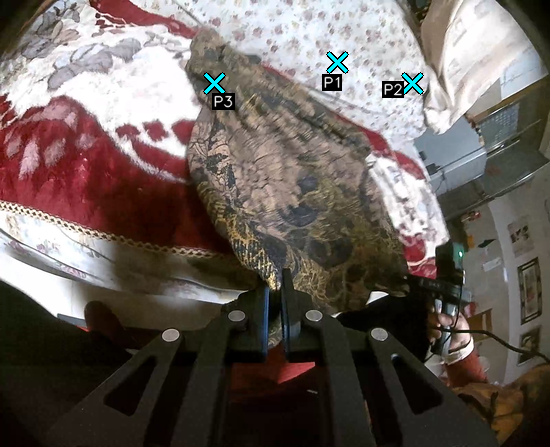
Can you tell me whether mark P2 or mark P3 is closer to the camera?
Looks like mark P3.
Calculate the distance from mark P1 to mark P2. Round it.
Around 0.41m.
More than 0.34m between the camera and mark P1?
Yes
